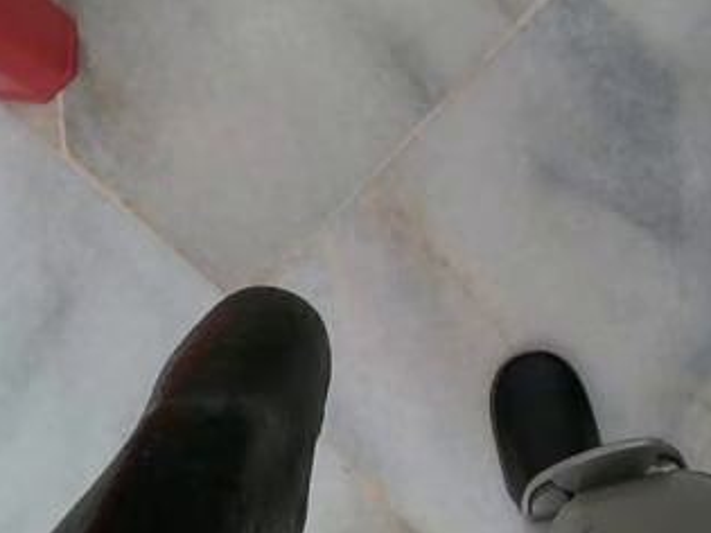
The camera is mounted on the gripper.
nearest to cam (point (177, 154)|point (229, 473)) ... point (229, 473)
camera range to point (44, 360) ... 675mm
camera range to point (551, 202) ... 638mm
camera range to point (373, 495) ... 643mm
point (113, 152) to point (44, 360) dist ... 156mm
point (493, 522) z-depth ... 631mm
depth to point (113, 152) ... 677mm
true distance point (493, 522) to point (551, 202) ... 232mm
